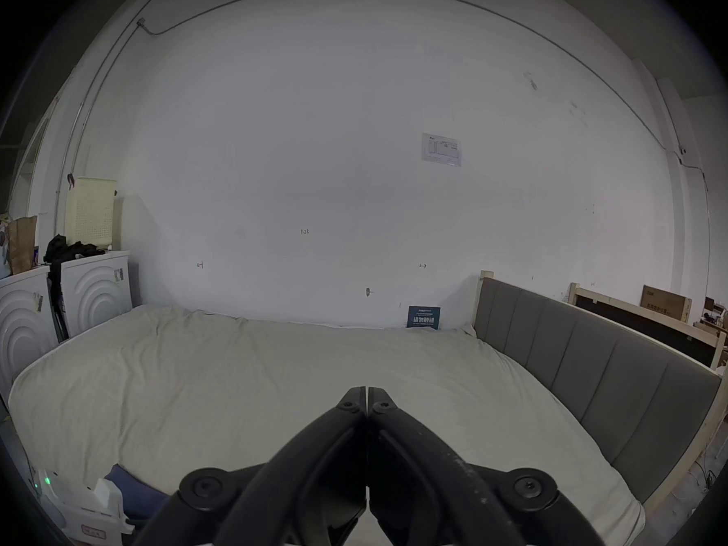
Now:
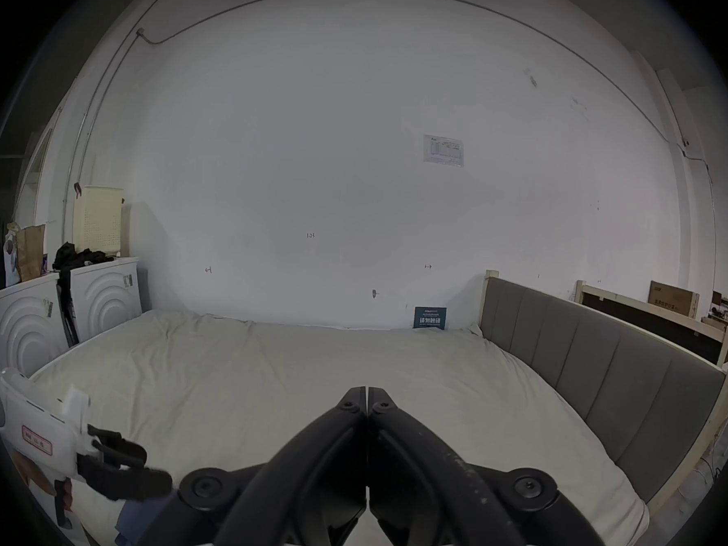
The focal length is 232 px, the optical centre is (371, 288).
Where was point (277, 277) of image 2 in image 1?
[270, 274]
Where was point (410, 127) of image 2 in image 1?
[408, 125]
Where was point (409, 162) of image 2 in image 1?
[407, 160]
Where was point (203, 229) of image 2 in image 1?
[196, 223]
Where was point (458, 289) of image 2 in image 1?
[452, 289]
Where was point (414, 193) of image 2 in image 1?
[410, 191]
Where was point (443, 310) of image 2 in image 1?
[437, 310]
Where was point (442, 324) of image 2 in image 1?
[435, 323]
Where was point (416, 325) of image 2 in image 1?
[409, 324]
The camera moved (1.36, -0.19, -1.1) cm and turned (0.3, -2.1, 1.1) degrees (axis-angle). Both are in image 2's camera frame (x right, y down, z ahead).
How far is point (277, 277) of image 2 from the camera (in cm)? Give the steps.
Match in image 1: (270, 274)
Lens distortion: small
Corrected for the turn = (270, 274) rotated by (-0.3, 2.1, -1.1) degrees = (280, 277)
Disparity in x = 280 − 277 = 3 px, too small to triangulate
Estimated depth ≈ 116.5 cm
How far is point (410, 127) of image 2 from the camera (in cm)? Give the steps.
Match in image 1: (408, 125)
Lens distortion: too large to triangulate
Estimated depth ≈ 103.6 cm
